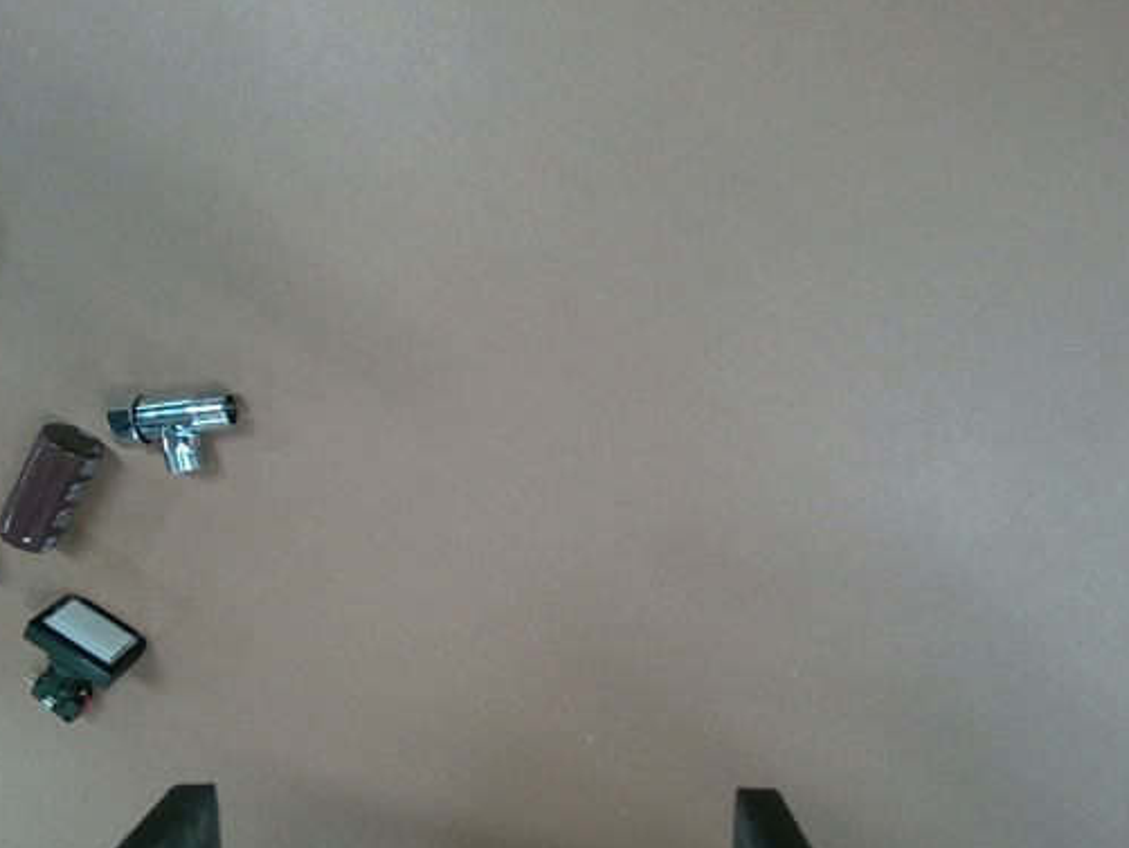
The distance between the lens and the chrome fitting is 0.42 metres.
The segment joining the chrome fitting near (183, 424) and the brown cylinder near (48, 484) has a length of 0.08 metres.
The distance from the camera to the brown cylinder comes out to 0.43 metres.
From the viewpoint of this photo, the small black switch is 0.44 metres away.
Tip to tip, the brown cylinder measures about 0.07 metres.
